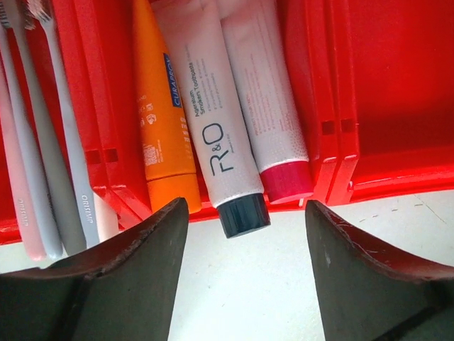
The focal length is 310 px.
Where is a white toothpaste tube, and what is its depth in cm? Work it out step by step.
Position in the image: (186, 17)
Opposite edges: (188, 121), (239, 106)
Apparent size = sqrt((239 - 188)**2 + (121 - 106)**2) = 53 px
Real size ~ 3.1 cm
Depth = focal length * real size / apparent size = 310 * 3.1 / 53 = 18.1 cm
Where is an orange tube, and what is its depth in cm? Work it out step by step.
Position in the image: (172, 179)
Opposite edges: (138, 110), (181, 103)
Apparent size = sqrt((181 - 138)**2 + (110 - 103)**2) = 44 px
Real size ~ 2.4 cm
Depth = focal length * real size / apparent size = 310 * 2.4 / 44 = 16.9 cm
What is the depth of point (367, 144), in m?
0.229
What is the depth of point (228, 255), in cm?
24.8
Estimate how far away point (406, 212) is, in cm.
24.2
